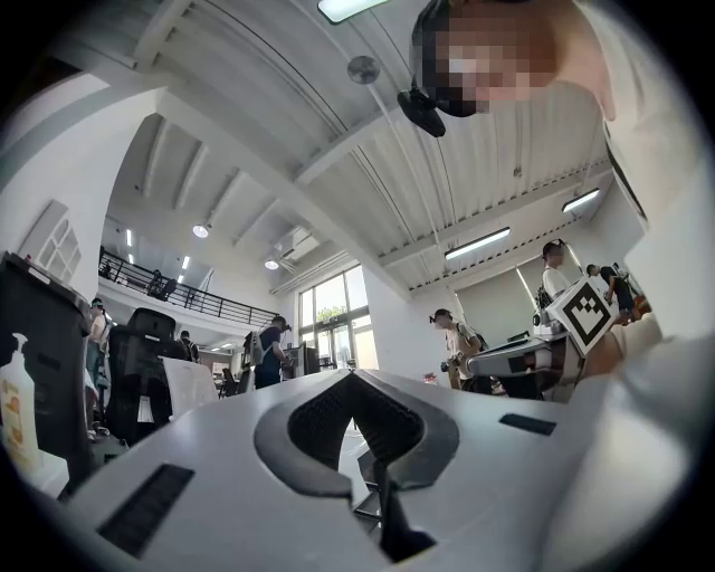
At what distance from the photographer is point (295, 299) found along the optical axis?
7060 millimetres

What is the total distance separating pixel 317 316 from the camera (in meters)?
6.440

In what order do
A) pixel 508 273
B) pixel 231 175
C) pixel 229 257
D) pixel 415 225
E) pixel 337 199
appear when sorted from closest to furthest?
pixel 337 199 → pixel 415 225 → pixel 508 273 → pixel 231 175 → pixel 229 257

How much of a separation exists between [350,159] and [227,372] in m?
4.325

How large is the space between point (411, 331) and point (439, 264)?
1872 mm

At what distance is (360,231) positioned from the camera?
7.739ft

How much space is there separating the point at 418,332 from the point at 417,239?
2.534 m

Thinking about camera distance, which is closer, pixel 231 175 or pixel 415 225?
pixel 415 225

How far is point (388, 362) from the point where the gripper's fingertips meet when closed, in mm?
4698

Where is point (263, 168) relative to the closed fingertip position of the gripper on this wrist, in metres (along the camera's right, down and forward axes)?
(-0.796, -1.072, 1.071)

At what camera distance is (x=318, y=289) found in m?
6.888

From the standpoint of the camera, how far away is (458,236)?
2.444m

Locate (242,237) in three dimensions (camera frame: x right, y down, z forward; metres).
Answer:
(-4.402, -1.910, 5.847)

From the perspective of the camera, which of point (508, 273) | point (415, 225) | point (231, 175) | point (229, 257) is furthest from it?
point (229, 257)

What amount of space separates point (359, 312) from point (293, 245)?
3.148m

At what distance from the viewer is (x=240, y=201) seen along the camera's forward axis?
469.1 cm

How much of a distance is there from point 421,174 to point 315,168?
1.203 m

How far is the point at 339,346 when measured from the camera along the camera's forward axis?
5511 millimetres

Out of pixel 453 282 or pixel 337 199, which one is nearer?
pixel 337 199

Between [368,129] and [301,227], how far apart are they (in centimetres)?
468.1

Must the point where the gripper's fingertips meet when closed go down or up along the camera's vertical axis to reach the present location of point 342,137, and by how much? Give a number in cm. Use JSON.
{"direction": "up", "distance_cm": 135.7}

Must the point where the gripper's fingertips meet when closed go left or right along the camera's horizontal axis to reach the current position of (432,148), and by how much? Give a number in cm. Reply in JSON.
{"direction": "right", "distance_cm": 81.4}

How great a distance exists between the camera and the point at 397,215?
217.6 centimetres

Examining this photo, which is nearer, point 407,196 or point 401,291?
point 407,196

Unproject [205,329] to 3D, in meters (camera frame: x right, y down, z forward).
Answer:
(-5.029, 1.473, 4.495)

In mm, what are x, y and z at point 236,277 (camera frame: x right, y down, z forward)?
(-4849, -324, 6119)

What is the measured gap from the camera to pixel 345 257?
5.929 meters
